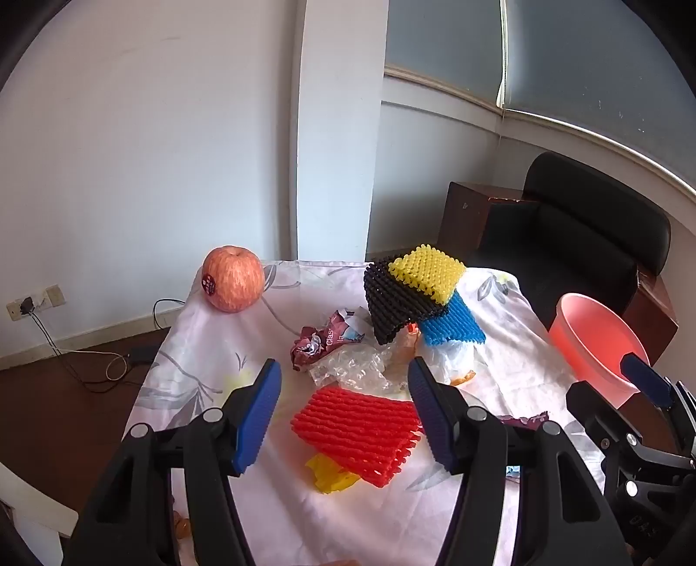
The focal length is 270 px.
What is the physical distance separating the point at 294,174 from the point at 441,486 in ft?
2.736

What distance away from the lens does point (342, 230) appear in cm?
93.0

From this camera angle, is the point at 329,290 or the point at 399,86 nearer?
the point at 329,290

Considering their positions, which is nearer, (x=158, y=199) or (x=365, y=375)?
(x=365, y=375)

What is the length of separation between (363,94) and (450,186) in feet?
1.459

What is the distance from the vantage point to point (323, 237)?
3.002 ft

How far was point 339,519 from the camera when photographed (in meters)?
0.143

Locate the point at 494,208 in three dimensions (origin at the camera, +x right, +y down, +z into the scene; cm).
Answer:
(49.9, -29.0, 76.5)

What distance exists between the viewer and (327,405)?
19.1cm

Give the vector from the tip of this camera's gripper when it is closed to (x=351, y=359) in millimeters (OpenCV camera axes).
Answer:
(5, 21, 95)

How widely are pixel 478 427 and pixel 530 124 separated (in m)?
1.656

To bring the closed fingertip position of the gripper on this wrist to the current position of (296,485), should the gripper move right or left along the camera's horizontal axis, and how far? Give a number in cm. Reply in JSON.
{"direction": "left", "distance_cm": 3.6}

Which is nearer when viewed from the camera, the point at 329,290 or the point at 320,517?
the point at 320,517

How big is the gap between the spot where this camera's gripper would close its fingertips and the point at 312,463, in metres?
0.101

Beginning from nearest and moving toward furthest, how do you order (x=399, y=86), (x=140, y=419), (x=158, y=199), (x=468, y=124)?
(x=140, y=419)
(x=158, y=199)
(x=399, y=86)
(x=468, y=124)

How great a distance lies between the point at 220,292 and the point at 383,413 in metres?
0.220

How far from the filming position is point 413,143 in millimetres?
1078

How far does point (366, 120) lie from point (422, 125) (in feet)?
1.617

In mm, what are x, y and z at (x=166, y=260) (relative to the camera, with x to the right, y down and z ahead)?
(-641, -126, 800)

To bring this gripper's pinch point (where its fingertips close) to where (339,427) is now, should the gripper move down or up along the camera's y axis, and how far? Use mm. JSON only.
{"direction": "down", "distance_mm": 57}

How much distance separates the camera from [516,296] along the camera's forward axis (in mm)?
374

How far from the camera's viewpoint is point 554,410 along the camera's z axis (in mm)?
211

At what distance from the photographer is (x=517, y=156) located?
1185mm

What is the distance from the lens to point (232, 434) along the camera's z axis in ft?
0.227

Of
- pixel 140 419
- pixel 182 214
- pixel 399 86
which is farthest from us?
pixel 399 86

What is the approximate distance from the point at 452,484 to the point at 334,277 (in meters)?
0.300

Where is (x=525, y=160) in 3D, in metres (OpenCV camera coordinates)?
(1.041, -0.780, 1.145)
